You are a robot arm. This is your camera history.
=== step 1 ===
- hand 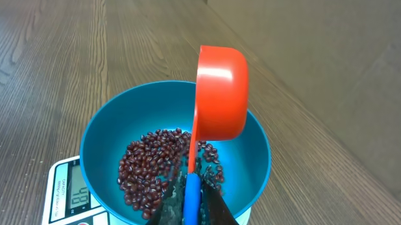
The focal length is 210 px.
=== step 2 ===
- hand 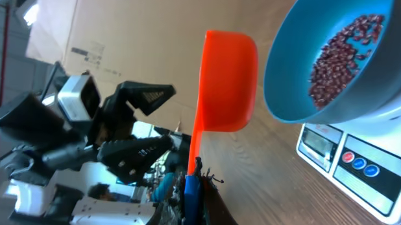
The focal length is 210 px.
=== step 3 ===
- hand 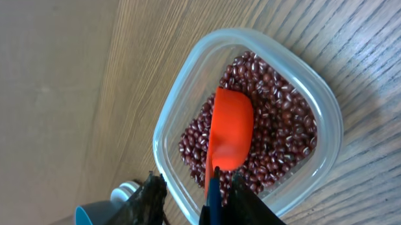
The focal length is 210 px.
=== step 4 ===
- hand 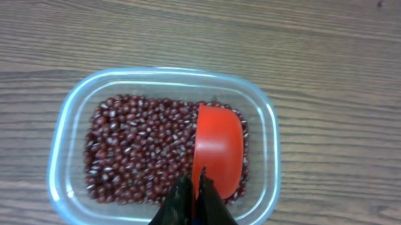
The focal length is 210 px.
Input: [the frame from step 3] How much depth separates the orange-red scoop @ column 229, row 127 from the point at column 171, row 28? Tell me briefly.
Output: Roughly 12.3 centimetres.
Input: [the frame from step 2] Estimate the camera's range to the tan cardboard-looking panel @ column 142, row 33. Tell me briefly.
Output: Roughly 92.9 centimetres from the viewpoint.
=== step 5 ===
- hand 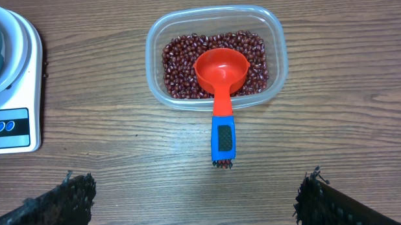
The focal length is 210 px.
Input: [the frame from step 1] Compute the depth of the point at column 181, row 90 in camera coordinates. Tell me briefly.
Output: The depth is 25.6 centimetres.
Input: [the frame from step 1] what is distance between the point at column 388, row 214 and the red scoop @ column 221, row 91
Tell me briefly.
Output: I get 32.8 centimetres.
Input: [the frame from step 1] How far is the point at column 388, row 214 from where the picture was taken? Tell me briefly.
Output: It's roughly 28.3 centimetres from the lens.
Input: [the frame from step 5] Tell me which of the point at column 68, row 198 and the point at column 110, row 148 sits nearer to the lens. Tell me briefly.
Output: Going with the point at column 68, row 198.
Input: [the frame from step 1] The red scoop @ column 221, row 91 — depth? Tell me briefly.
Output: It's 11.4 centimetres away.
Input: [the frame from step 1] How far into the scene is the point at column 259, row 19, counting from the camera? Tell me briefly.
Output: It's 54.5 centimetres away.
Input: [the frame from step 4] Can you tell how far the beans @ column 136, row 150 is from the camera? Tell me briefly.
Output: The depth is 17.3 centimetres.
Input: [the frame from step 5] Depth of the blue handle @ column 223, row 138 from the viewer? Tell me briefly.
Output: Close to 20.0 centimetres.
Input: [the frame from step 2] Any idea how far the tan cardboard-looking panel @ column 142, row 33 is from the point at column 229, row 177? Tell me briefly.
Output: Close to 71.9 centimetres.
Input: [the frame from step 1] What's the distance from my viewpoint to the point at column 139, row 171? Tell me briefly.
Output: Close to 22.1 centimetres.
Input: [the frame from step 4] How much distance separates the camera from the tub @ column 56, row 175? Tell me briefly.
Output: Its depth is about 13.6 centimetres.
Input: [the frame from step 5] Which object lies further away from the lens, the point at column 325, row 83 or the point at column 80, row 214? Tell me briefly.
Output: The point at column 325, row 83, I'd say.
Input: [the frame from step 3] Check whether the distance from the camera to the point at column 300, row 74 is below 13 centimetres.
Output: Yes
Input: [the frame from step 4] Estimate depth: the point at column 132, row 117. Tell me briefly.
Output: 17.7 centimetres or so.
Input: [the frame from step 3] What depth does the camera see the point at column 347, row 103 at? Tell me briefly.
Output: The point at column 347, row 103 sits about 15.4 centimetres away.
